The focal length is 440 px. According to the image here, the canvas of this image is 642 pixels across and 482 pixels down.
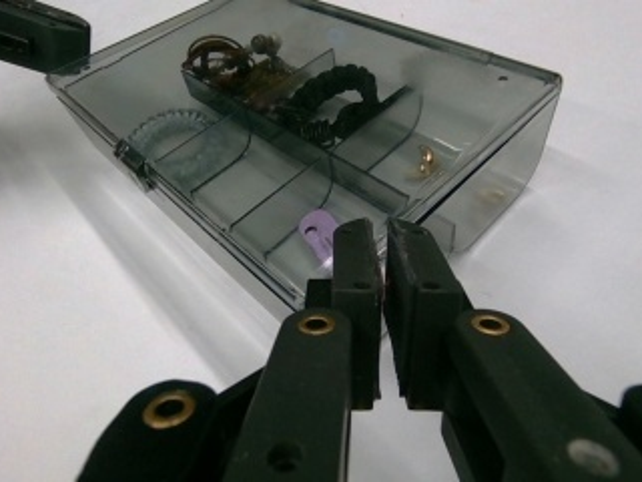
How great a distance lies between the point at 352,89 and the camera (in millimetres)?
219

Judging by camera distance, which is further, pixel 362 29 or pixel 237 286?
pixel 362 29

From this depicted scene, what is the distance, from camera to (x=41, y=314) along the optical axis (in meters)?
0.19

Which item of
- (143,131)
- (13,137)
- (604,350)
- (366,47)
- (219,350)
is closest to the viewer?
(604,350)

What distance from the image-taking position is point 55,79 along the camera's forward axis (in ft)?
0.68

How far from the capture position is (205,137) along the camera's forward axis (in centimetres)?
20.1

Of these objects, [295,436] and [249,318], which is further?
[249,318]

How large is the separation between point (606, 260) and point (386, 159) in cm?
9.9

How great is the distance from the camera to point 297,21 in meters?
0.23

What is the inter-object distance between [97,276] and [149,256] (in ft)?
0.08

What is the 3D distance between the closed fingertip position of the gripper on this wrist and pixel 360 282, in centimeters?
3.4

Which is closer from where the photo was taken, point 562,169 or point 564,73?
point 562,169

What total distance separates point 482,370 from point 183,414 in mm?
40

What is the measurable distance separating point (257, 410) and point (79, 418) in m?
0.13

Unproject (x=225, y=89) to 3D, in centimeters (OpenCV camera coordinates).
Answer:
(-5.0, -8.0, 23.2)

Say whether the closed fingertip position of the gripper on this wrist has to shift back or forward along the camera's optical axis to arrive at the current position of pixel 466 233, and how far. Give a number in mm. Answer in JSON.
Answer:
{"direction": "forward", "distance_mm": 44}

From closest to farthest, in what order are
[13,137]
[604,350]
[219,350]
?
[604,350]
[219,350]
[13,137]

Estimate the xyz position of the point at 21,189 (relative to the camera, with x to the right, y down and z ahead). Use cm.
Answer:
(-16.2, -2.8, 24.2)

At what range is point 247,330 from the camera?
0.16 meters

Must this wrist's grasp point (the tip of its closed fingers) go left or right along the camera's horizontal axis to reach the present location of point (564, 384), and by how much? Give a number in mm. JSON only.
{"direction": "right", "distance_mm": 17}

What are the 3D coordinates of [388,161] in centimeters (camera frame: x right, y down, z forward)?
(3.1, -3.7, 20.1)

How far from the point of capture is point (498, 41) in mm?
254

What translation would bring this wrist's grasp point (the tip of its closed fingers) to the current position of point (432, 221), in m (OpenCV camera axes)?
(0.018, -0.012, 0.013)

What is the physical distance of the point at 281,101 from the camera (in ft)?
0.74

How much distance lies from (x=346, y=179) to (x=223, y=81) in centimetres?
10.1

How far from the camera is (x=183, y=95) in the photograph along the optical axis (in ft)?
0.81

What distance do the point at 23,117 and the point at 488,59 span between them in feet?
0.94
